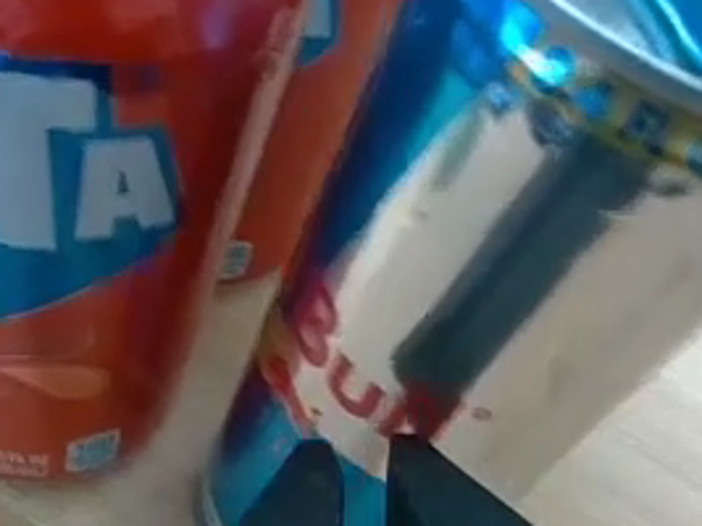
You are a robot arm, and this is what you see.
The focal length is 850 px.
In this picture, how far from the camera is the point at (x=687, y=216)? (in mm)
87 mm
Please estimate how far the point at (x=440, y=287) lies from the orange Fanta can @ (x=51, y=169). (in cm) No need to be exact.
5 cm
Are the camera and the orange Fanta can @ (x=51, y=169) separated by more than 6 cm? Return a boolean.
true
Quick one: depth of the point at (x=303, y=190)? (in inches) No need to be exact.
8 in
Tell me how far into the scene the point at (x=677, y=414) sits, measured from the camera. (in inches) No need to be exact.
10 in
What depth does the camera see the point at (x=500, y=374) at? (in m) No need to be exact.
0.11 m
